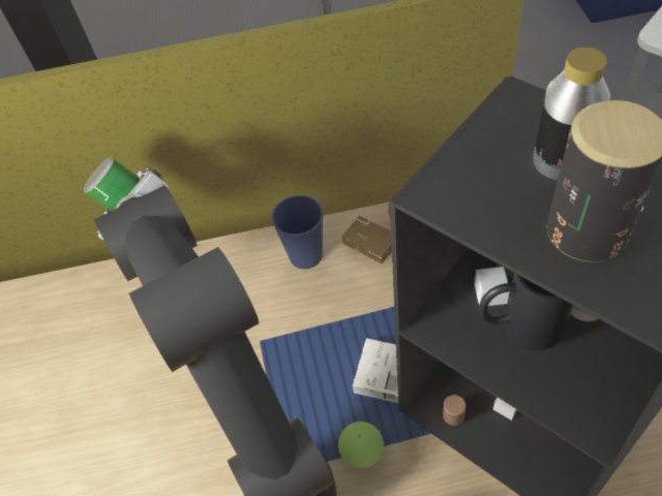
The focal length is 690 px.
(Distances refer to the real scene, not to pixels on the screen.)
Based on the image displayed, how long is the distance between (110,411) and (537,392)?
0.65 m

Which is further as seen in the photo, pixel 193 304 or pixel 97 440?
pixel 97 440

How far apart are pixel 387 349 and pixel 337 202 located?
1.997 feet

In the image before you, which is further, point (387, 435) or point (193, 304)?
point (387, 435)

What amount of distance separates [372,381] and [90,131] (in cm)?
71.8

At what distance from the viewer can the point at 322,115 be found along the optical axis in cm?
137.2

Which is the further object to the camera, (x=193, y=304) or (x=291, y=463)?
(x=291, y=463)

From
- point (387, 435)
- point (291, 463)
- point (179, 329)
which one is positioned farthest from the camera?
point (387, 435)

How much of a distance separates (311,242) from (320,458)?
38.0 centimetres

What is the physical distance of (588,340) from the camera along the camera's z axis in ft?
2.58

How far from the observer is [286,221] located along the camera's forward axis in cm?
115.7

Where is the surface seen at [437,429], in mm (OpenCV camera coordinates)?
(152, 260, 989)

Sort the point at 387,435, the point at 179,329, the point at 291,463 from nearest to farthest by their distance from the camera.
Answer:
the point at 179,329 < the point at 291,463 < the point at 387,435

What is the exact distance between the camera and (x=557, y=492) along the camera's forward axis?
922mm

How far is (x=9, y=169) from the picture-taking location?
1337 millimetres

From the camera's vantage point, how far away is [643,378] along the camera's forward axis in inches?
29.66

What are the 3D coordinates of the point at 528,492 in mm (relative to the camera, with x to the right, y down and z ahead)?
(265, 329, 926)

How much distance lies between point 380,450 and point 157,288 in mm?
420

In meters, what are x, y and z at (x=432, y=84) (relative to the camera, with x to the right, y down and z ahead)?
(0.201, -0.324, 1.361)

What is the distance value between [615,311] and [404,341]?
0.35 metres

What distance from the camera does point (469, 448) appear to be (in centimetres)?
96.8

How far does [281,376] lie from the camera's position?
106.7 centimetres

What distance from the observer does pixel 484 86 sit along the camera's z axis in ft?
4.56
